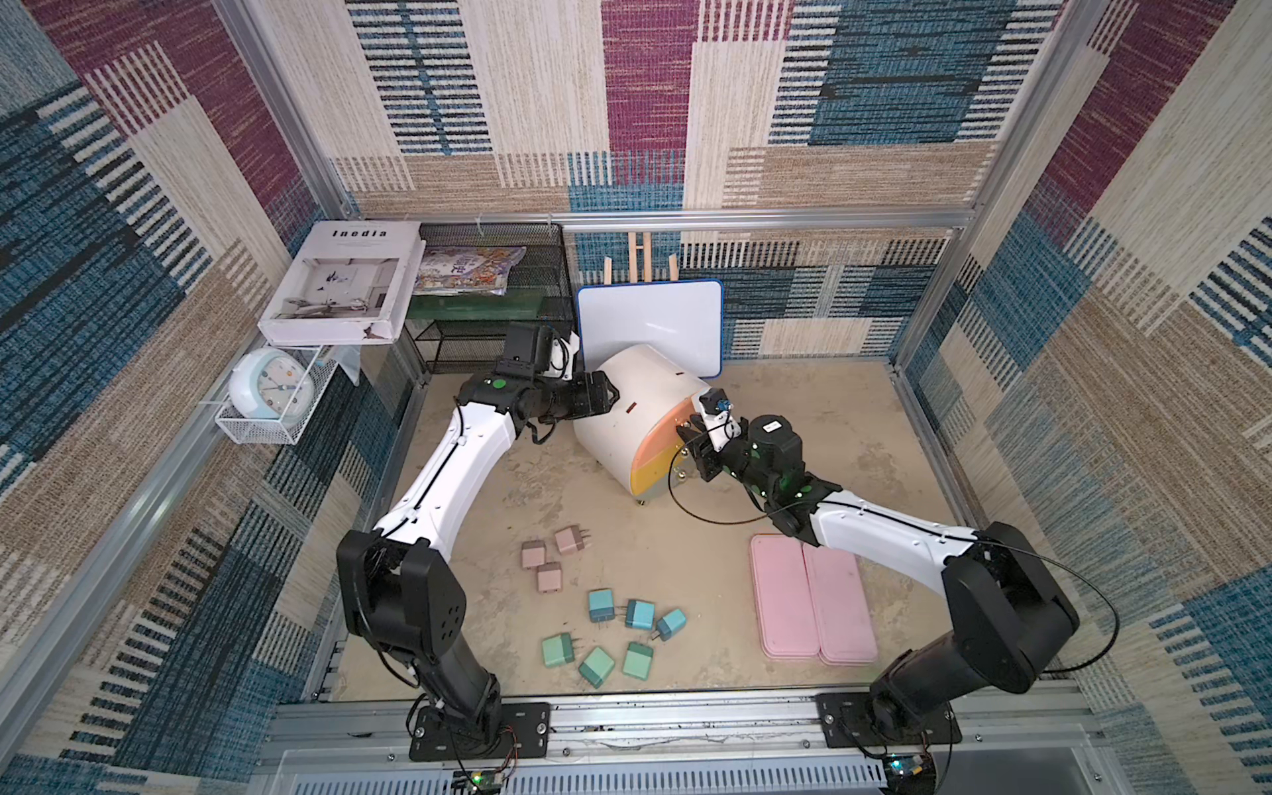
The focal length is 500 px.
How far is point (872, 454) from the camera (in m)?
1.063
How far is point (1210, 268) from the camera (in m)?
0.582
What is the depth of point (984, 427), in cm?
97.8
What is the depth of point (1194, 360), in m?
0.600
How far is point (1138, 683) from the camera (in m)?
0.688
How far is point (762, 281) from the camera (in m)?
1.104
